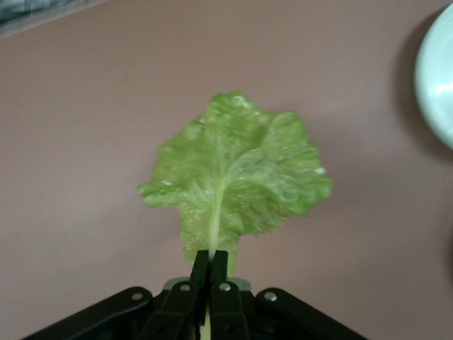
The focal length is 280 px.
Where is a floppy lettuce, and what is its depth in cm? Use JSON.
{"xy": [241, 170], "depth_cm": 19.6}
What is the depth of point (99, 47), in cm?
33.8
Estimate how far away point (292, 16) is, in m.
0.329
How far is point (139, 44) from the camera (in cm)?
33.6
